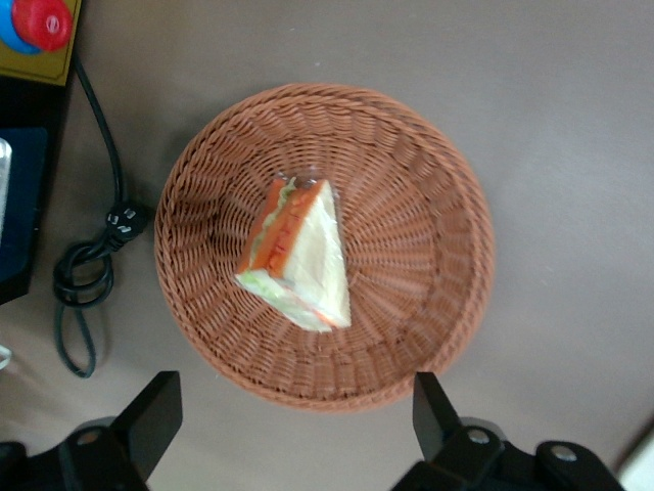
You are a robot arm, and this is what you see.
Q: Measure the width of the wicker basket near [414, 212] from the image. Use centimetres. No need to be exact.
A: Close to 29cm.
Q: Is the wicker basket near [414, 212] nearer to the camera than the sandwich near [291, 266], or the other way round?
A: The nearer one is the sandwich.
